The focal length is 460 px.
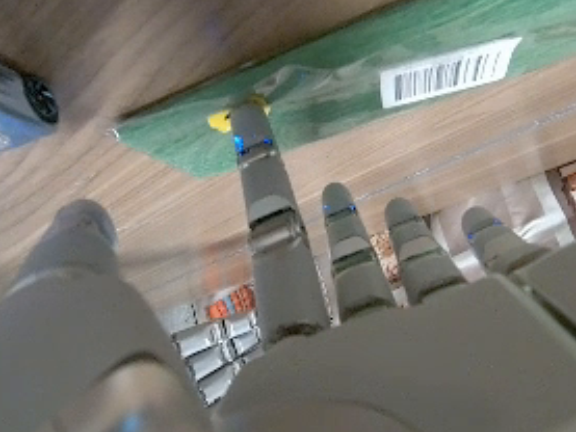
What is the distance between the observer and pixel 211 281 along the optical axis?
73.3 centimetres

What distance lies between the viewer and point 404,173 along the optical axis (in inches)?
14.90

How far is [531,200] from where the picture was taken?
0.569 meters

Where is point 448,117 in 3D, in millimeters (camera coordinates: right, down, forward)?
(97, -55, 272)

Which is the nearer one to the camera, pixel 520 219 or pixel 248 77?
pixel 248 77

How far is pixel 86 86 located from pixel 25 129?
25mm

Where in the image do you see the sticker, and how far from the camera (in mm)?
[225, 115], 175 mm

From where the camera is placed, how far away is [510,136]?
0.354 m

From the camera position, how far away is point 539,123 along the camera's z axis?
33.8 cm

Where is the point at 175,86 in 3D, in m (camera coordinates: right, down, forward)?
(-0.040, -0.043, 0.165)

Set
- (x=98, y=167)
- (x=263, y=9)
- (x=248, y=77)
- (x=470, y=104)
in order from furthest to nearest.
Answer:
(x=470, y=104), (x=98, y=167), (x=248, y=77), (x=263, y=9)

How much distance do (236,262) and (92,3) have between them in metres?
0.501

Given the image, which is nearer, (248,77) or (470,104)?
(248,77)

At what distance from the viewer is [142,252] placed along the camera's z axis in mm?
405

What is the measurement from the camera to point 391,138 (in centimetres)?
28.2

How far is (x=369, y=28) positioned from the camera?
0.152 m

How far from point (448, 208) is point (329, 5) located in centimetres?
54.7

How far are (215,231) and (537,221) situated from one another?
1.338 ft
